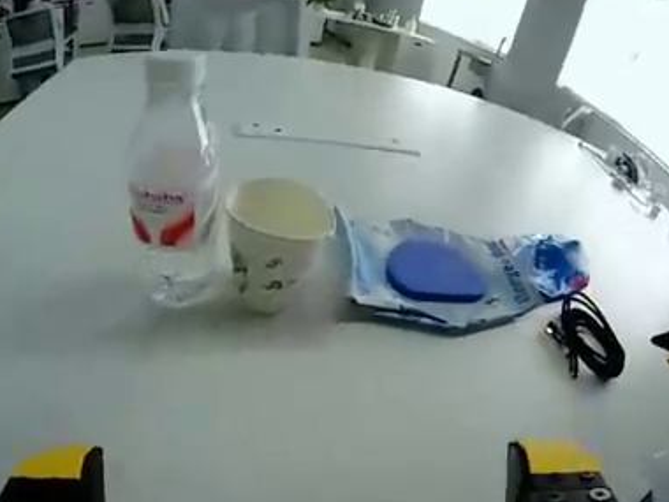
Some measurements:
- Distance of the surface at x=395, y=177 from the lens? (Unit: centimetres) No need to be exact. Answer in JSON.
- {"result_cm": 50}
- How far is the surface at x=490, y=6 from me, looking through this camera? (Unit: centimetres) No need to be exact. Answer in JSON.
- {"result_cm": 279}
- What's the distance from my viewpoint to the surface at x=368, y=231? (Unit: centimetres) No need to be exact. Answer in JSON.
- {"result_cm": 36}
